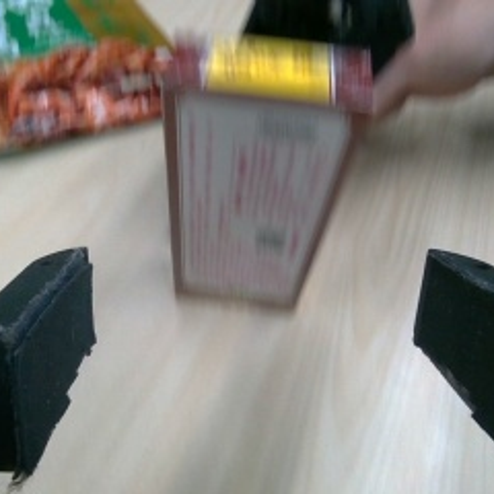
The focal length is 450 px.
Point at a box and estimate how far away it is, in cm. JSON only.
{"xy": [266, 97], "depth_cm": 12.9}
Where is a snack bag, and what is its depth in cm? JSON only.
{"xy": [62, 60], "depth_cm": 32.4}
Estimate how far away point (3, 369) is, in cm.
6.4
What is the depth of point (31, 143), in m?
0.27
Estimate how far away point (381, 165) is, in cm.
28.3
